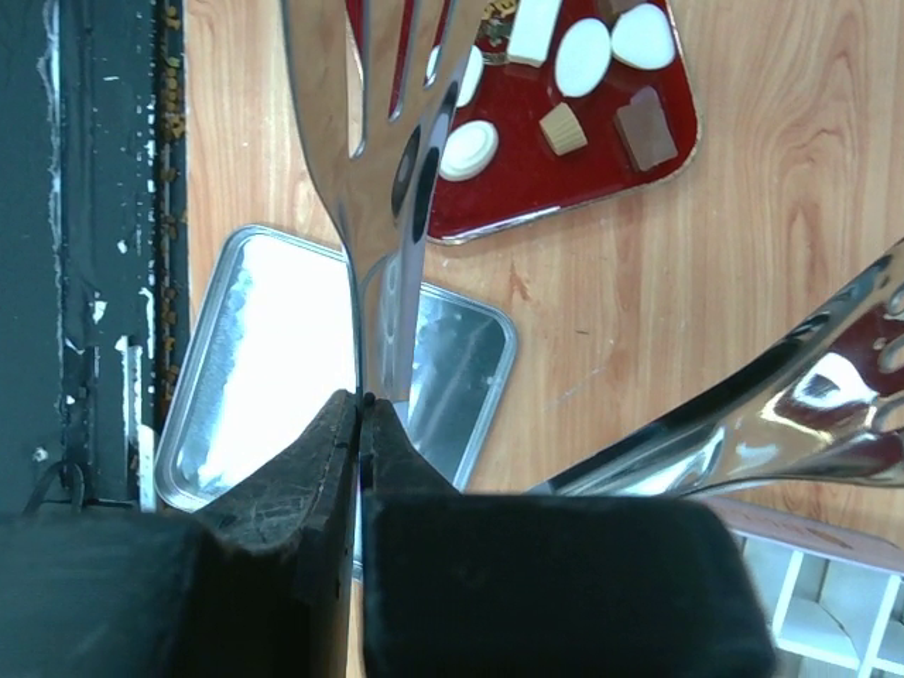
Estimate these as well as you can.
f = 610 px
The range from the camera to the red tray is 347 millimeters.
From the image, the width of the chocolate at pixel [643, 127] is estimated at 25 millimeters.
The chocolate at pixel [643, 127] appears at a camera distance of 323 millimeters.
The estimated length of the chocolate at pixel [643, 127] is 37 millimeters.
